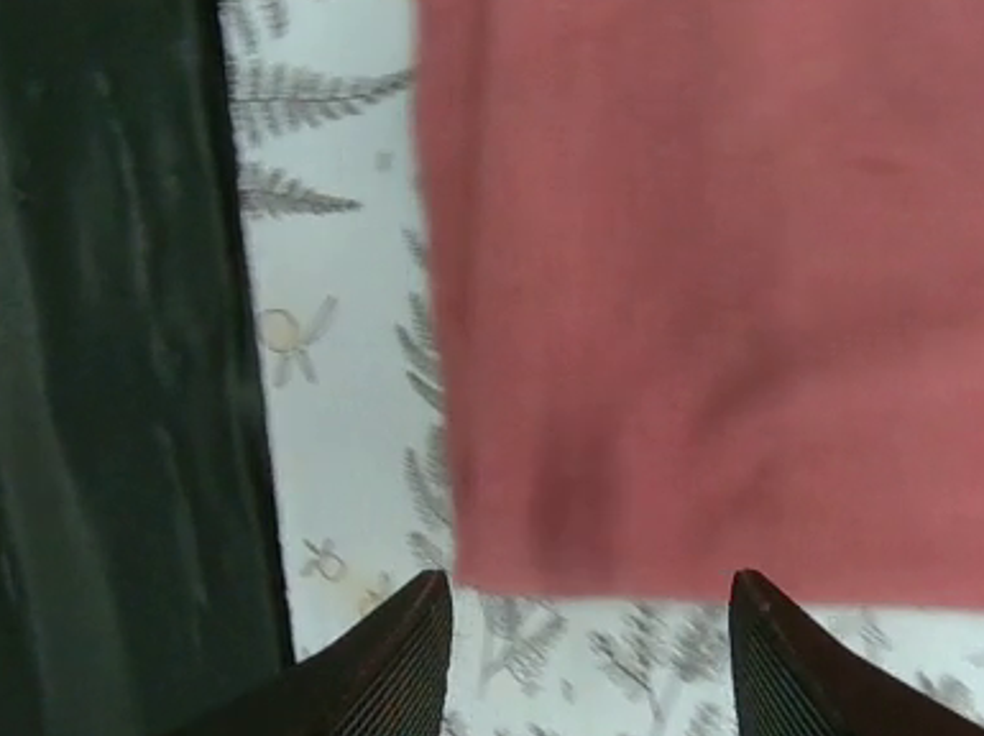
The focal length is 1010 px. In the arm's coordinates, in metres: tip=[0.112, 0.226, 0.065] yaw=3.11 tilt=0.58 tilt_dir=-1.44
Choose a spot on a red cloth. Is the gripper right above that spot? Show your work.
Red cloth: pixel (921, 223)
Where the gripper would land: (621, 476)
Gap right in the picture: about 0.053 m
Gap up in the picture: about 0.050 m
Picture right, in the arm's axes = (cos(yaw), sin(yaw)) = (cos(3.11), sin(3.11)) = (-1.000, 0.032)
Picture up, in the arm's axes = (-sin(yaw), cos(yaw)) = (-0.032, -1.000)
Move = gap right * picture right + gap up * picture up = 0.053 * (-1.000, 0.032) + 0.050 * (-0.032, -1.000) = (-0.055, -0.048) m
Goal = tip + move = (0.112, 0.226) + (-0.055, -0.048) = (0.057, 0.178) m
Length of the move = sqrt((-0.055)^2 + (-0.048)^2) = 0.073 m
Lined up (within 0.02 m)? 0.073 >= 0.02, so no
